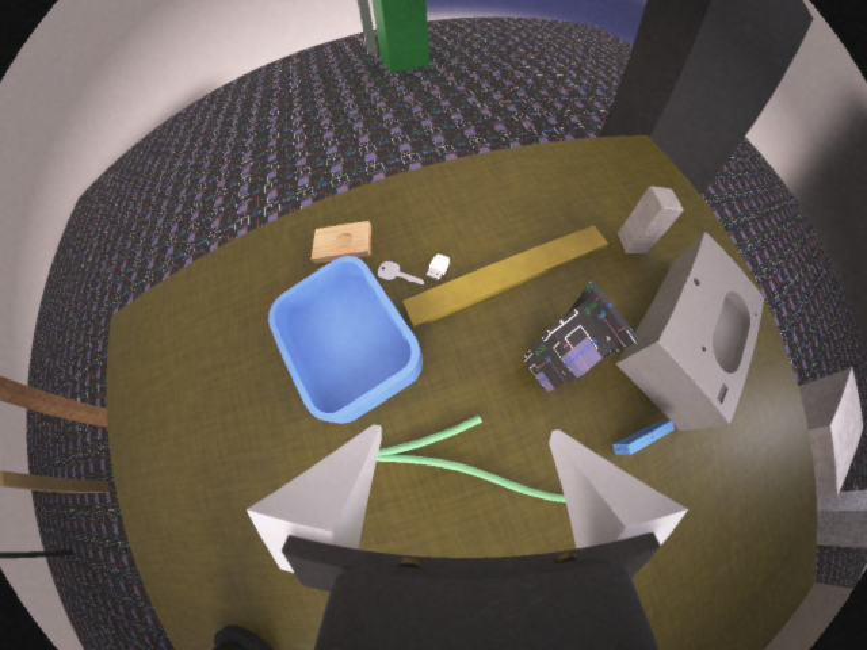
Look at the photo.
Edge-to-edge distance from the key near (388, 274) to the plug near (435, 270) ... 0.6 cm
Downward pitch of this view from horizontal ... 70 deg
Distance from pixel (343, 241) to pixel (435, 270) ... 11.4 cm
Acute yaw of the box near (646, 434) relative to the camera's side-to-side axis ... 15 deg
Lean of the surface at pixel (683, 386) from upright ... 0 deg
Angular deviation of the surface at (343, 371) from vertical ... 90 deg
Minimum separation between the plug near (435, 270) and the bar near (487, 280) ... 0.8 cm
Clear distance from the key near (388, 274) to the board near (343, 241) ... 2.0 cm
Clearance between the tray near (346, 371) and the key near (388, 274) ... 0.8 cm
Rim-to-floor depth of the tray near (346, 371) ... 2.9 cm
